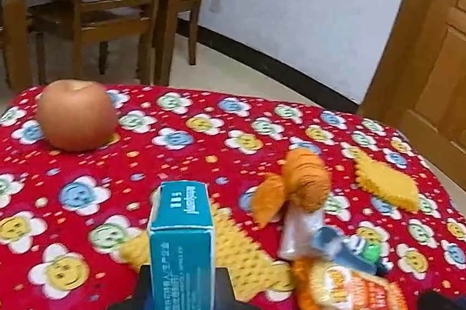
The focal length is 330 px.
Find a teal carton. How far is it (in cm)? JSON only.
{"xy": [181, 229], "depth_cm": 8.6}
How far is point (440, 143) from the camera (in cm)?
143.7
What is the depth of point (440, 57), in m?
1.260
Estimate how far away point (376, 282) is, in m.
0.205
